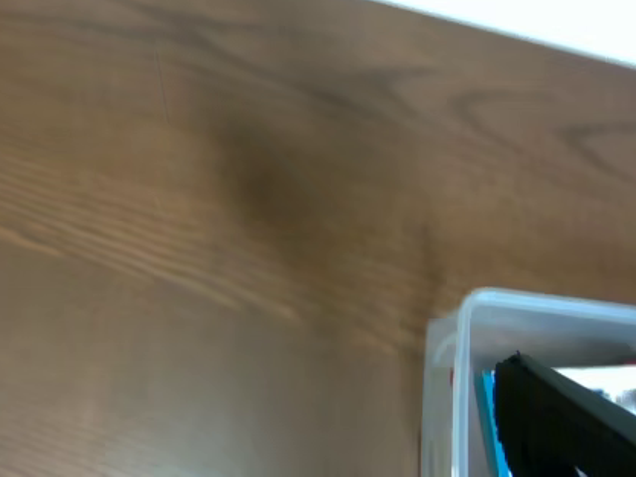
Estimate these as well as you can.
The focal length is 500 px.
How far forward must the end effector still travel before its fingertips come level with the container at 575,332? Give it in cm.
Something like 23.5 cm.
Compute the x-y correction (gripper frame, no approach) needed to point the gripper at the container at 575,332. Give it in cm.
It's 25.5 cm right and 19.3 cm down.
